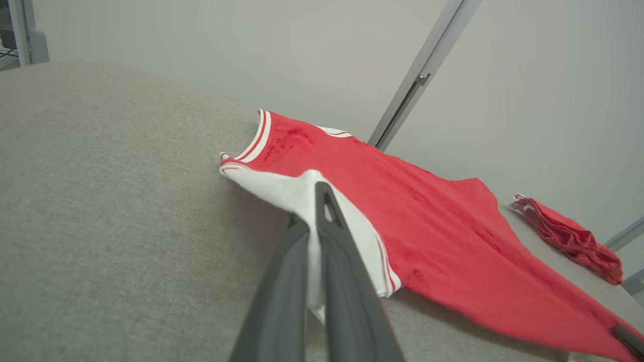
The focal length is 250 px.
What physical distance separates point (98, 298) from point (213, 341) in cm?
7.2

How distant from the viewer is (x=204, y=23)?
604mm

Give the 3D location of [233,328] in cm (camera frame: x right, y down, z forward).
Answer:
(-5.7, 9.5, 16.0)

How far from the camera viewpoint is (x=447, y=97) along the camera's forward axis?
68.4 cm

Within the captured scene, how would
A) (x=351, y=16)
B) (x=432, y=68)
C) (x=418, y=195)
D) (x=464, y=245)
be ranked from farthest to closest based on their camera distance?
(x=432, y=68) > (x=351, y=16) > (x=418, y=195) > (x=464, y=245)

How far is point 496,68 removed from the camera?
63.3 cm

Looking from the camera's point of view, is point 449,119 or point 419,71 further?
point 449,119

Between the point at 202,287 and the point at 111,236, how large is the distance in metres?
0.07

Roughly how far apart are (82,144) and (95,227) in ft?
0.34

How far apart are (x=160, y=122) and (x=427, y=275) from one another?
0.34 m

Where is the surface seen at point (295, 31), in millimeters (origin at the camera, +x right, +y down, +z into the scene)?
(-67, -376, 608)

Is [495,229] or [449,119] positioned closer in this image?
[495,229]

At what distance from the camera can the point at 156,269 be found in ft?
0.54

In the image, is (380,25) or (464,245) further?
(380,25)

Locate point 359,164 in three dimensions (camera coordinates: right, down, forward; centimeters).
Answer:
(5.2, -2.4, 34.9)

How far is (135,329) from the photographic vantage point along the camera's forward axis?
0.14m

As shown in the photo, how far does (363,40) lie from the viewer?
61.3 centimetres

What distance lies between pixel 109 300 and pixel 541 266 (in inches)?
17.35

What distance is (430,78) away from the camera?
659 mm

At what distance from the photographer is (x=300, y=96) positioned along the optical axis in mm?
703

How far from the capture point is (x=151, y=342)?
0.456ft

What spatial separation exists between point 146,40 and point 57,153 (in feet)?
1.98

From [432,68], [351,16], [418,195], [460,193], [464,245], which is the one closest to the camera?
[464,245]
